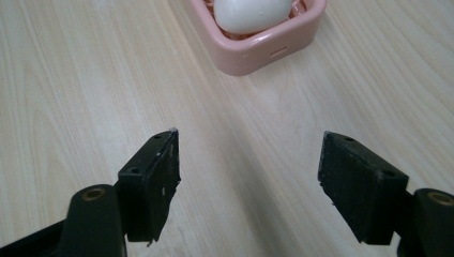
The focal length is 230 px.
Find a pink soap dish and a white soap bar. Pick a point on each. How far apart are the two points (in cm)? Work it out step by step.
Pink soap dish: at (241, 53), depth ≈ 15.3 cm
White soap bar: at (244, 16), depth ≈ 14.6 cm
Difference in the image plane ≈ 2.1 cm
Depth difference = 15.3 − 14.6 = 0.7 cm
Total distance = √(difference in the image plane² + depth difference²) = √(2.1² + 0.7²) = 2.2 cm
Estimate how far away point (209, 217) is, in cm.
15.8
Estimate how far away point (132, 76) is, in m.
0.184
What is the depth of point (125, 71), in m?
0.186
